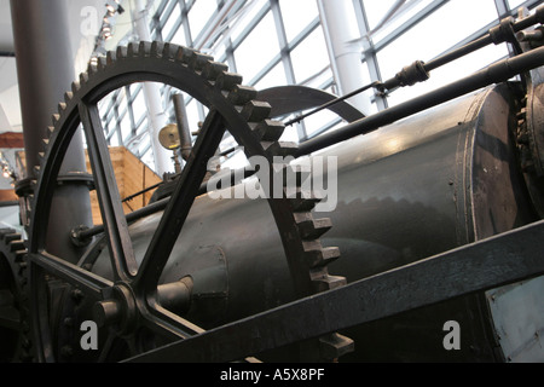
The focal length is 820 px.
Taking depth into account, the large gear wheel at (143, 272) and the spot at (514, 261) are 1.09 metres apart.
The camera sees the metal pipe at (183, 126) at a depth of 3.30 metres.
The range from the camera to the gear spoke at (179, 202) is 2.16 metres.
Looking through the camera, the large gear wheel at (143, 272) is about 2.22 metres away.
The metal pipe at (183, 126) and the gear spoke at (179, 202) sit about 1.18 metres from each other.
